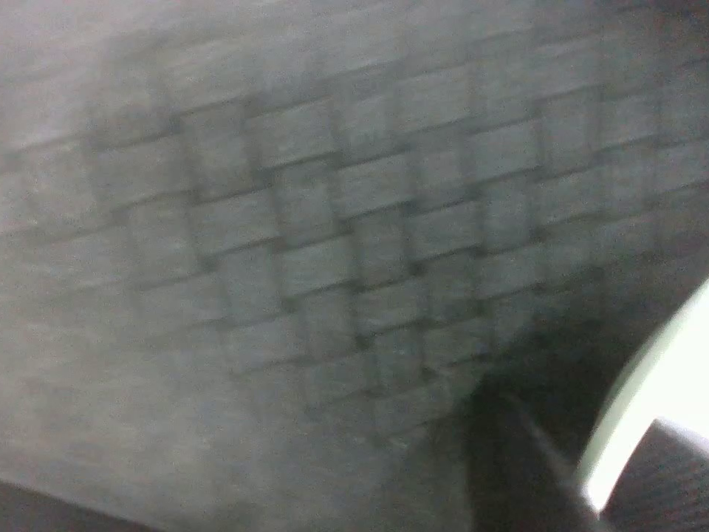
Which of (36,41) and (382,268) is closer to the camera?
(36,41)

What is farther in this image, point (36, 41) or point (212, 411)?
point (212, 411)

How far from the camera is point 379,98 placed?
0.095 m

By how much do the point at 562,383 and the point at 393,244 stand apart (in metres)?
0.043

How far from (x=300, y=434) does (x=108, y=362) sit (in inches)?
1.34

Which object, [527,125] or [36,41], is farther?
[527,125]

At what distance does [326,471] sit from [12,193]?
68 millimetres

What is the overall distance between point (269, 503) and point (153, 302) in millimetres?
43

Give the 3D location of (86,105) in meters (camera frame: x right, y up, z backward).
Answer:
(-0.035, 0.021, -0.085)

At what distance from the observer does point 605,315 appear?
12.0 centimetres

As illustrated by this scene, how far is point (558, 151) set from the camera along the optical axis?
106 mm

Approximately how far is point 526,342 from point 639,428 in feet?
0.084

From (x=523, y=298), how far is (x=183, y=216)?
0.058m

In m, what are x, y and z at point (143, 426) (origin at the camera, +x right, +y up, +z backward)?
(-0.033, -0.025, -0.103)

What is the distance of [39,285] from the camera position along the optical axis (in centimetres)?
9.1

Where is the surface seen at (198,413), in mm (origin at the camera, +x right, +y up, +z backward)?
(-25, -24, -105)

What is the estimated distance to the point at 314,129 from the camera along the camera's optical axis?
0.309ft

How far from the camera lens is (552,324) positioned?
117 millimetres

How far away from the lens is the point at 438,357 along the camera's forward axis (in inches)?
4.48

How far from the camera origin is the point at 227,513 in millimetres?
114

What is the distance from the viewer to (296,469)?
0.375ft
